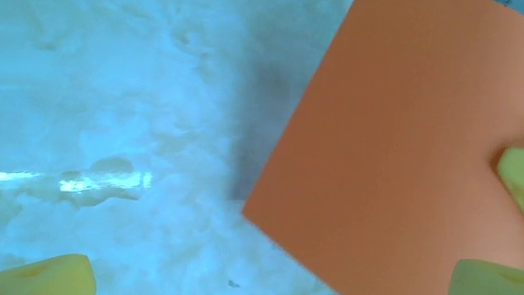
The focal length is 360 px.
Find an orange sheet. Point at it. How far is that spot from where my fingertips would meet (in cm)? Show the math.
Where the fingertips would meet: at (272, 274), depth ≈ 9.4 cm
Orange sheet: at (379, 191), depth ≈ 20.1 cm
Ahead = object depth - fingertip depth = 20.1 - 9.4 = 10.7 cm
Right of the fingertips ≈ 6.1 cm
Down from the fingertips ≈ -0.8 cm
Distance = √(ahead² + right² + down²) = √(10.7² + 6.1² + (-0.8)²) = 12.3 cm
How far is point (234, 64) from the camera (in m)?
0.284
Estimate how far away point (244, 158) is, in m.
0.289
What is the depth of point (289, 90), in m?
0.335
